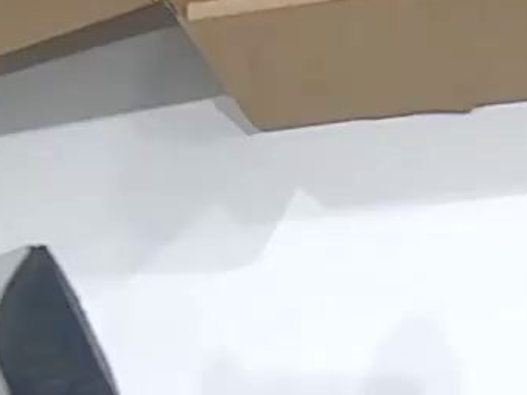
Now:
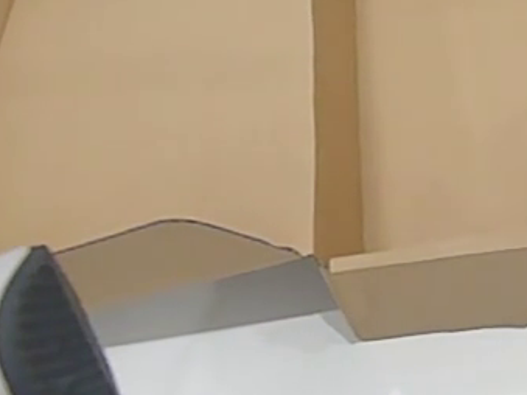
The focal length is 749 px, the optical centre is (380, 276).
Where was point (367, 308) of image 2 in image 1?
[252, 78]
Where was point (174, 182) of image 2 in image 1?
out of view
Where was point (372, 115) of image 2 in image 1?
out of view
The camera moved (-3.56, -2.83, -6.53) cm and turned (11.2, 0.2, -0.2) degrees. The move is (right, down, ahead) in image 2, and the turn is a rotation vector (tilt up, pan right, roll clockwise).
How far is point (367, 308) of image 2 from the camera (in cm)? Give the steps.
In image 1: (252, 78)
Lens distortion: small
Corrected for the turn = (252, 78) rotated by (-11.2, -0.2, 0.2) degrees = (254, 228)
Shift in x = 254 − 367 = -113 px
Pixels from centre = 254 − 380 = -126 px
Depth = (focal length × move right − pixels from centre × move ahead) / shift = (749 × (-3.56) − (-126) × (-6.53)) / (-113) = (-2666.44 − 822.78) / (-113) = -3489.22 / (-113) = 30.9 cm
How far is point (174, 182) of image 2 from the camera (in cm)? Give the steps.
In image 1: out of view, so can't triangulate
Depth ≈ 34.0 cm
